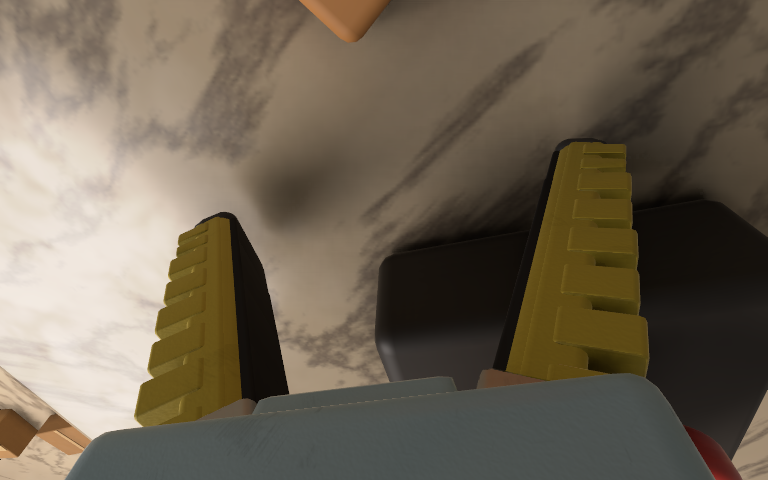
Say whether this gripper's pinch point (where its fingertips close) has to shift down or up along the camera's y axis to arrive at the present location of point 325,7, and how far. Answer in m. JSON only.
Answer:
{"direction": "up", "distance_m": 0.044}

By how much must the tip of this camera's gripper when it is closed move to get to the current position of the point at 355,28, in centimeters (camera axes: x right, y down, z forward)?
(-1.0, -4.1, -4.6)

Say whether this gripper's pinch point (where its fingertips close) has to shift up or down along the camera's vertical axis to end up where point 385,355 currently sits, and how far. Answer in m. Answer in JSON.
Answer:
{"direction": "down", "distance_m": 0.047}

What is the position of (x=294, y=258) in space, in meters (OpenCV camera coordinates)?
(-0.038, 0.008, 0.170)

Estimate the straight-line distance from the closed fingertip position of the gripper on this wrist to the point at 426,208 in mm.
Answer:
19

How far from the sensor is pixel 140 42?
4.82 inches

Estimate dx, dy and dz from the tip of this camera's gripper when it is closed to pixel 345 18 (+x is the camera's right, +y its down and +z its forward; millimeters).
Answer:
(-12, -42, -48)

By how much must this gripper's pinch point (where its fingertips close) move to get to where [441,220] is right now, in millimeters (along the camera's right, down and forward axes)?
(20, 2, 16)

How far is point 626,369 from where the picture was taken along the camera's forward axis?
0.06m

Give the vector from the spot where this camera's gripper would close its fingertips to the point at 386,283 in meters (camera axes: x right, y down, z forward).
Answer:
(-0.002, 0.026, 0.007)

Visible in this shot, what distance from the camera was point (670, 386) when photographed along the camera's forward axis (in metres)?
0.13

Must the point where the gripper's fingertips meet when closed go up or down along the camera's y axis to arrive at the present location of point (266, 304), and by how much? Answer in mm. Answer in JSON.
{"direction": "down", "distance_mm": 30}

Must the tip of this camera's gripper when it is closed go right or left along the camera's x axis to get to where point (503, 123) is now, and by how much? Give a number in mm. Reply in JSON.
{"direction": "right", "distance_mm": 37}

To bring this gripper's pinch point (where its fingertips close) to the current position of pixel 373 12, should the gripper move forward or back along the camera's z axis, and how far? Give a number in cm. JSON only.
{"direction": "back", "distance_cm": 4.8}

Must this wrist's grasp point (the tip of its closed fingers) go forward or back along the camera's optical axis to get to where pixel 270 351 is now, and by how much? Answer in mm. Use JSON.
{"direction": "back", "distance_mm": 38}

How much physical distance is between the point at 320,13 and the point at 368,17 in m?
0.01

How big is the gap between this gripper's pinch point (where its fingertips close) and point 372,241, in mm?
26

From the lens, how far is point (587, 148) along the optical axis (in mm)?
112
